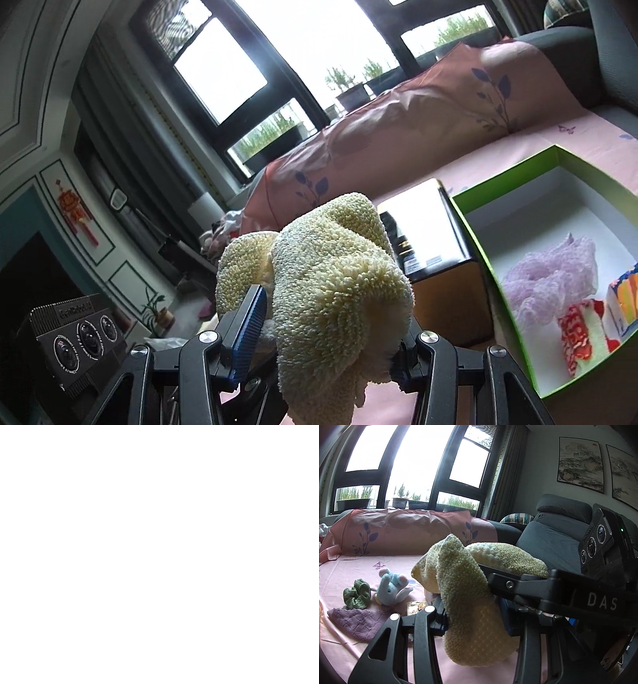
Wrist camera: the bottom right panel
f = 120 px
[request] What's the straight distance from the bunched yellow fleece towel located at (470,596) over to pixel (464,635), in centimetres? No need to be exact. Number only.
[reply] 4
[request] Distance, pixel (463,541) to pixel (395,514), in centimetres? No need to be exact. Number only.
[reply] 42
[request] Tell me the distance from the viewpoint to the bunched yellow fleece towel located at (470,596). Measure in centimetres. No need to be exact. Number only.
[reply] 8
